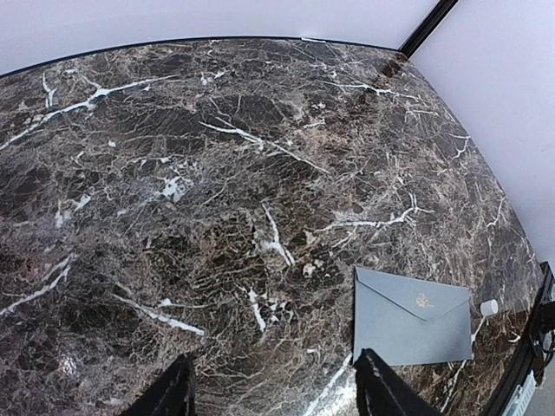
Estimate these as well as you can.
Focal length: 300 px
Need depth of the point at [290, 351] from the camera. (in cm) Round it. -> The camera sees the point at [290, 351] at a depth of 25 cm.
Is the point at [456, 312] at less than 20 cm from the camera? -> No
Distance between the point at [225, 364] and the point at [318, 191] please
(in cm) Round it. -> A straight line from the point at [225, 364] to the point at [318, 191] would be 22 cm long.
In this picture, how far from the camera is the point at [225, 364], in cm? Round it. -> The camera sees the point at [225, 364] at a depth of 23 cm.
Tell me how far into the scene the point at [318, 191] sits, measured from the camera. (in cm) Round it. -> The point at [318, 191] lies at roughly 35 cm from the camera.
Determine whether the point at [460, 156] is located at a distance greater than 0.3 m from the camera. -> Yes
